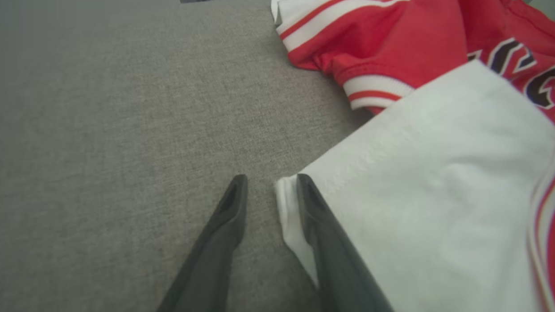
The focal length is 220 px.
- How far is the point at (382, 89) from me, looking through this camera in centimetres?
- 9.8 centimetres
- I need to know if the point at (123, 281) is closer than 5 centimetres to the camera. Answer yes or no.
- no
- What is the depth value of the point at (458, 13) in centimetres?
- 12.4 centimetres
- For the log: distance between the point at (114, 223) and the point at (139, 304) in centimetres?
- 3.2 centimetres
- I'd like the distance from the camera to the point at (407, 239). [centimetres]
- 7.9 centimetres
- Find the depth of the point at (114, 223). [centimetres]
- 8.3 centimetres
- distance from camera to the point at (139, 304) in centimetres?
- 7.0 centimetres
